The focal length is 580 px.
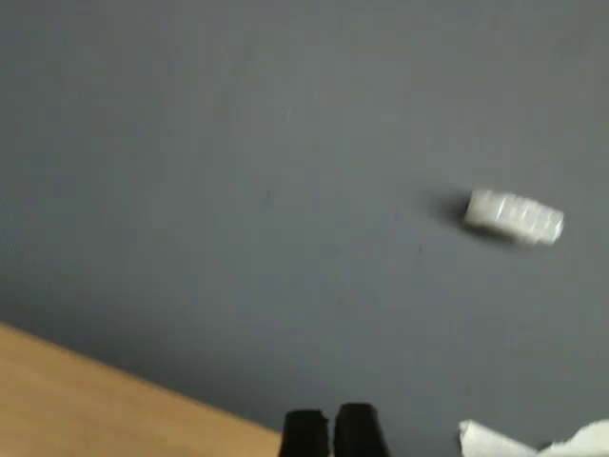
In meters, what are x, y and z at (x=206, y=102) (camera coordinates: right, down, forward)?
(-0.035, -0.045, 0.206)

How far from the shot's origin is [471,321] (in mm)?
224

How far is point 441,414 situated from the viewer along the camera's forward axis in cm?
22.4

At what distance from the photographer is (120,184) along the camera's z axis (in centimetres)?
20.3

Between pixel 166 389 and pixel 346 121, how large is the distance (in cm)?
11.8

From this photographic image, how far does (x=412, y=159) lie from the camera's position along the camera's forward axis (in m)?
0.22

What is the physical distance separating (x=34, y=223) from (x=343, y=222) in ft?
0.35

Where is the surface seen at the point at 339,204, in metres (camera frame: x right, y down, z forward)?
(0.012, -0.009, 0.214)

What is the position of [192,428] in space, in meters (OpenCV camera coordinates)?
(-0.041, 0.072, 0.211)

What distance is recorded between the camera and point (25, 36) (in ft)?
0.65

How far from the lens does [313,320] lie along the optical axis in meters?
0.21

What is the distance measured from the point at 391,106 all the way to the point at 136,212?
101 mm

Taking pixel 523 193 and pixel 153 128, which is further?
pixel 523 193

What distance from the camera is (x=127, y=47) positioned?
0.20 m

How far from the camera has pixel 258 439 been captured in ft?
0.70

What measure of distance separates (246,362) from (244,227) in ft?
0.16

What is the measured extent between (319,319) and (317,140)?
66 mm

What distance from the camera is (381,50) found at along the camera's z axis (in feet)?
0.70

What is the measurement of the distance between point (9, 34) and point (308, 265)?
12.9 cm

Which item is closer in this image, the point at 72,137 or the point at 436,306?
the point at 72,137

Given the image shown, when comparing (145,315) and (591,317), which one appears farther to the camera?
(591,317)
